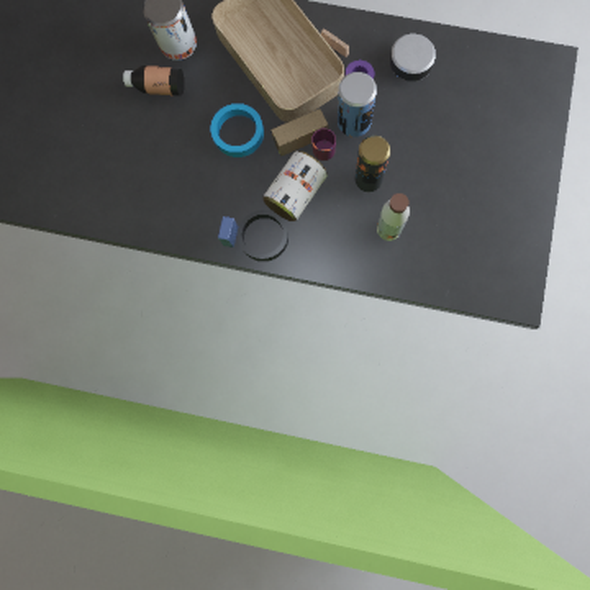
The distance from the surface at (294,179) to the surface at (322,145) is 0.131 metres.
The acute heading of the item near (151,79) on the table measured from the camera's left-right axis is 6°.
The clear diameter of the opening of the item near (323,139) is 0.041 metres.
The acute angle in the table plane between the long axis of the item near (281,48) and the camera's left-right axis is 55°.
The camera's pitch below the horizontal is 80°.
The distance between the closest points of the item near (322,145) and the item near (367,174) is 0.056 metres.
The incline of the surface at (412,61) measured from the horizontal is 2°.
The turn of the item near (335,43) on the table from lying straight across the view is 39°.
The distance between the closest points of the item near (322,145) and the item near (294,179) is 0.025 metres.
